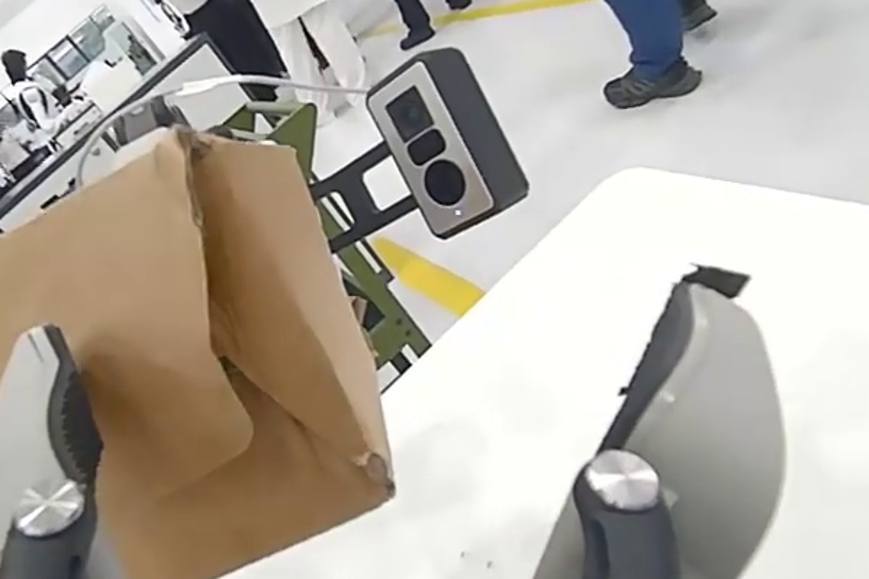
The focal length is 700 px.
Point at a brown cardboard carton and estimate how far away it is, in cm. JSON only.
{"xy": [192, 286], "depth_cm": 12.8}
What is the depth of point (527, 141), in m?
1.996
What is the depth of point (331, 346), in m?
0.147
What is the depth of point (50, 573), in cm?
7.8
